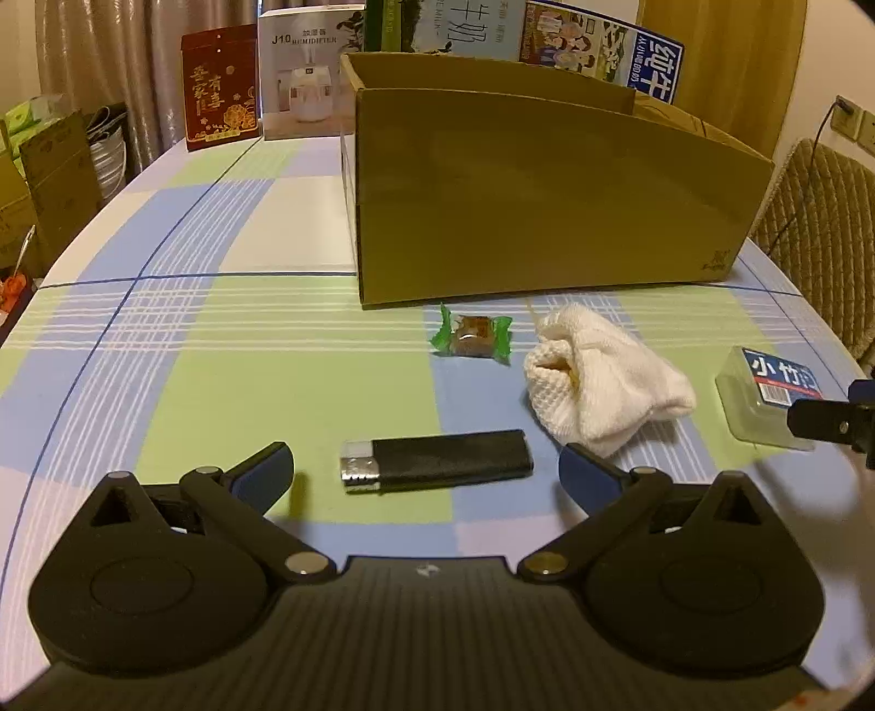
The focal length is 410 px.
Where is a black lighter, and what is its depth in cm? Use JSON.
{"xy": [437, 461], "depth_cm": 16.6}
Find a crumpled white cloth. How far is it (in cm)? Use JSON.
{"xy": [599, 377], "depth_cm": 15.0}
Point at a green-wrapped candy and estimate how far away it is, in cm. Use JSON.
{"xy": [474, 338], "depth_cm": 21.7}
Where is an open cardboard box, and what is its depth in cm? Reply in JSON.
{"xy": [547, 208], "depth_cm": 21.9}
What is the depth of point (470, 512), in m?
0.16
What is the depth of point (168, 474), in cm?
15.3
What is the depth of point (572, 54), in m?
0.46
